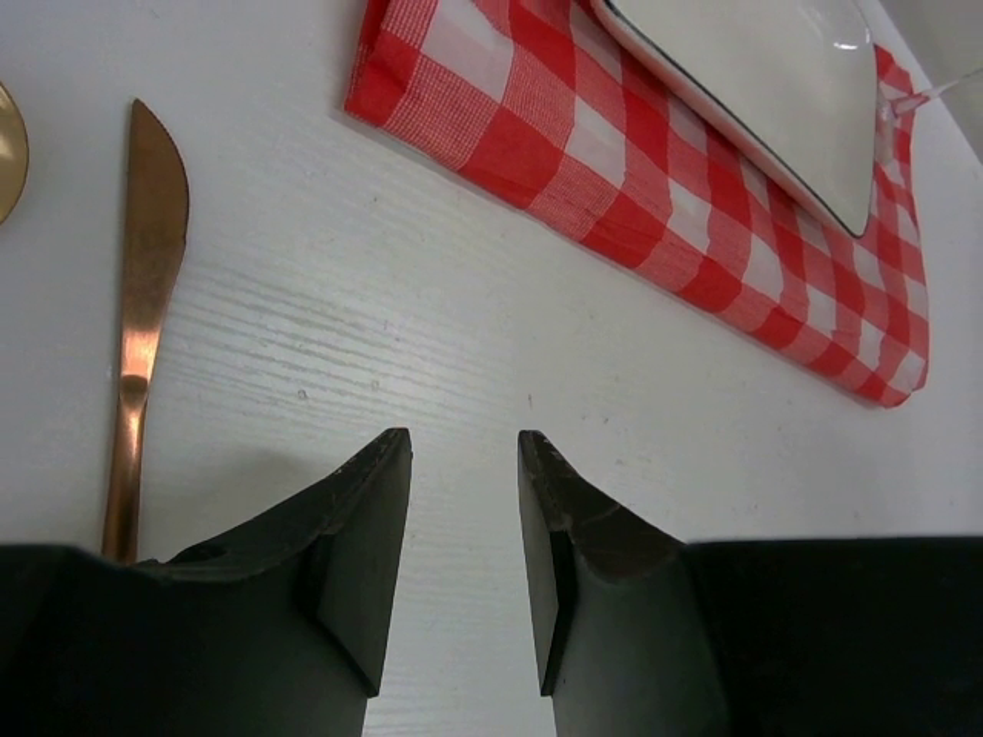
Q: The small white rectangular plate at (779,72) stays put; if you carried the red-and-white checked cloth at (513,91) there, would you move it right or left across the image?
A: Right.
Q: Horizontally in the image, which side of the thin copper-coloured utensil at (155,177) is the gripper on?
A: Right.
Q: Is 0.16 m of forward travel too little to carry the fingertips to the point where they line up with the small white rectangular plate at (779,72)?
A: Yes.
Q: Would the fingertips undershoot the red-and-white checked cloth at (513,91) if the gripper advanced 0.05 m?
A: Yes.
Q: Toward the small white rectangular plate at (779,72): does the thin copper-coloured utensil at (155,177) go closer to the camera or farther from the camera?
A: Farther.
